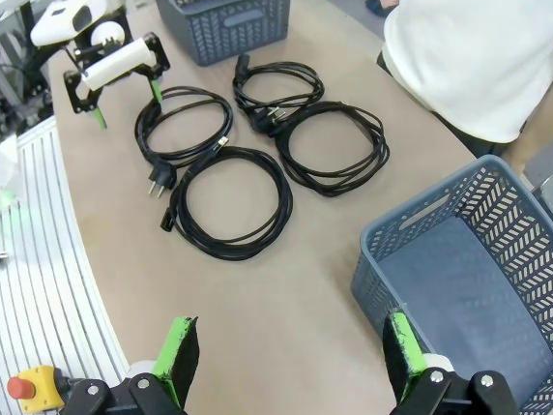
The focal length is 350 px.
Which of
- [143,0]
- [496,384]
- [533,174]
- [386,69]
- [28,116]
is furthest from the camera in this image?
[143,0]

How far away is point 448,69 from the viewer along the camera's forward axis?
1.633 ft

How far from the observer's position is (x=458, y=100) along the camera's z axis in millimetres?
512

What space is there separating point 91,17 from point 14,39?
2.013 metres

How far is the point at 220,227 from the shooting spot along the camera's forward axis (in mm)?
461

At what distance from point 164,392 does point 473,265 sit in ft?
1.476

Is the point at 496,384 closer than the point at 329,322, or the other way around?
the point at 496,384

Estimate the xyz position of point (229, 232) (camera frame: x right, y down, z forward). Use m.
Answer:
(-0.062, 0.033, 0.458)

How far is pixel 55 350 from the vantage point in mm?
502

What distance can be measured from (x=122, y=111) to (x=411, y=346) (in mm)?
621

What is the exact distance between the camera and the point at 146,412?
0.076 m

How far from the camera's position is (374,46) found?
83.52 inches

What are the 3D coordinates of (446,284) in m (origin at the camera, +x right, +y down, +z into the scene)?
(0.220, 0.099, 0.409)

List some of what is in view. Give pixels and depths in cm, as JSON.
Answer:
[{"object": "coils", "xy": [234, 203], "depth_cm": 47.9}, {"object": "red stop button", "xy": [29, 385], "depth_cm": 40.7}]

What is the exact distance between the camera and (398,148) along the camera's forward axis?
525 mm

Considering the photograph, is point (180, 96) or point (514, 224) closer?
point (514, 224)

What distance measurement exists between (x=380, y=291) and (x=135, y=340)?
0.965ft

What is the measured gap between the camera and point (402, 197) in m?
0.479
